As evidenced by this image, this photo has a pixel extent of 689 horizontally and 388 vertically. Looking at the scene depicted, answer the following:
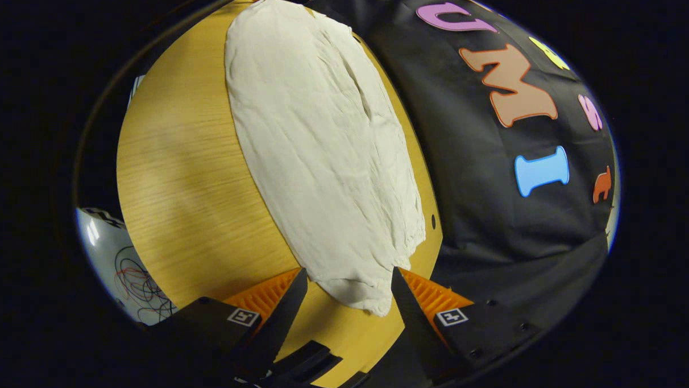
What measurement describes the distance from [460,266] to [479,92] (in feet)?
2.85

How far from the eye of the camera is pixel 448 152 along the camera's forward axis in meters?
0.58

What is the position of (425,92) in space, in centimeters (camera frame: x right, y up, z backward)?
(33.0, 47.6, -58.5)

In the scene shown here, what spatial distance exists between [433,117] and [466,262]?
2.440ft

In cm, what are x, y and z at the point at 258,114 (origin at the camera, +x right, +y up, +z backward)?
(-8.0, 8.4, -13.9)

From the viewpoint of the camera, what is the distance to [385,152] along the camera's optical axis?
0.32m

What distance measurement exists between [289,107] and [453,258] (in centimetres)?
89.9

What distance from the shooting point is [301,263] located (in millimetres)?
151

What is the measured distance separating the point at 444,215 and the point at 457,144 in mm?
343

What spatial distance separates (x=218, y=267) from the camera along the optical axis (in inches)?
3.71

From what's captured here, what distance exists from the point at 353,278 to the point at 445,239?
70.5 centimetres

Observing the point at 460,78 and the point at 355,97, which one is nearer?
the point at 355,97

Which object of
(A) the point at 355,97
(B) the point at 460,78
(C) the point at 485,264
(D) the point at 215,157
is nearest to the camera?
(D) the point at 215,157

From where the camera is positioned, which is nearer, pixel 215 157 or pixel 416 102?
pixel 215 157

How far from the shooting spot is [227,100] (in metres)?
0.12

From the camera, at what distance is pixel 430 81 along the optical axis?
0.56m

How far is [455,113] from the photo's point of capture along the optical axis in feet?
1.76

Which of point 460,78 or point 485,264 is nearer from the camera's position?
point 460,78

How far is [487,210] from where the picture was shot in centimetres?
54.8

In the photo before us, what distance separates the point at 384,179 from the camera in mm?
284

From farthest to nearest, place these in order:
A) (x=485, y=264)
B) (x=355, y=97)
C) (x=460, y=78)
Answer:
(x=485, y=264) > (x=460, y=78) > (x=355, y=97)

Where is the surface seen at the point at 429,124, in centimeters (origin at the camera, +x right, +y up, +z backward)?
(32.0, 29.8, -59.0)

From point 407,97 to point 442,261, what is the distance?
2.823ft
